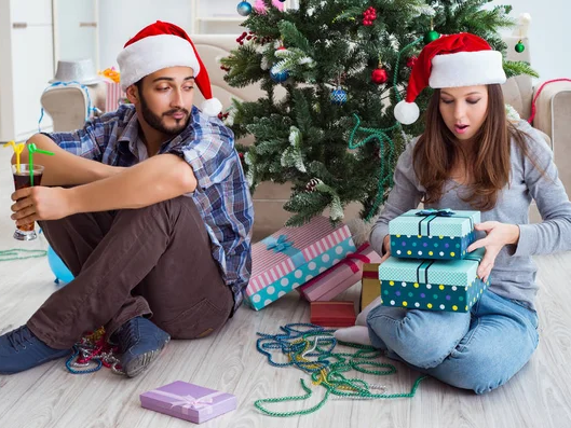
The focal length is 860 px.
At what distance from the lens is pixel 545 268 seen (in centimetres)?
311

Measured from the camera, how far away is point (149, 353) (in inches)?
81.1

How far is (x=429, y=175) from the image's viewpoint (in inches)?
86.6

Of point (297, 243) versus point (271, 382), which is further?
point (297, 243)

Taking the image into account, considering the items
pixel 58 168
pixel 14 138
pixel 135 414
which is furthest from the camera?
pixel 14 138

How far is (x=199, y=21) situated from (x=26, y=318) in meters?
5.06

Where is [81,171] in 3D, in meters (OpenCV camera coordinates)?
(-0.53, -0.11, 2.22)

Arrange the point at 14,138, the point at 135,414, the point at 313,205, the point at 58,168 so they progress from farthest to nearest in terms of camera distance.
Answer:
1. the point at 14,138
2. the point at 313,205
3. the point at 58,168
4. the point at 135,414

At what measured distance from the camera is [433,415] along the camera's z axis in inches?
74.2

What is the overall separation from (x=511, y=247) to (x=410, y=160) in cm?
37

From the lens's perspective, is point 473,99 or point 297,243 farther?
point 297,243

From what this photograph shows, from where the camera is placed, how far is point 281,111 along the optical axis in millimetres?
2785

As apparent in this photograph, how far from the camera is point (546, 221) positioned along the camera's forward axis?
2.10 metres

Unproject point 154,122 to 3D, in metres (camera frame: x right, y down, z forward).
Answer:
(-0.35, -0.24, 2.28)

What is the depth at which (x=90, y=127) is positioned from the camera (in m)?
2.43

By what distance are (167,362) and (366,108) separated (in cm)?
104

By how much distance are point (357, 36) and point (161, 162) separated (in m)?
0.89

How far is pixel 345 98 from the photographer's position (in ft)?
8.68

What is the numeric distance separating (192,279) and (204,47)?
190cm

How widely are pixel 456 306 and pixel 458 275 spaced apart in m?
0.09

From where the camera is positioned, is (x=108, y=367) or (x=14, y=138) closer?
(x=108, y=367)

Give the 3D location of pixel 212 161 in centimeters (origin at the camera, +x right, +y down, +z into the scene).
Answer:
(-19, -13, 218)

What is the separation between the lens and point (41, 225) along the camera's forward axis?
230cm
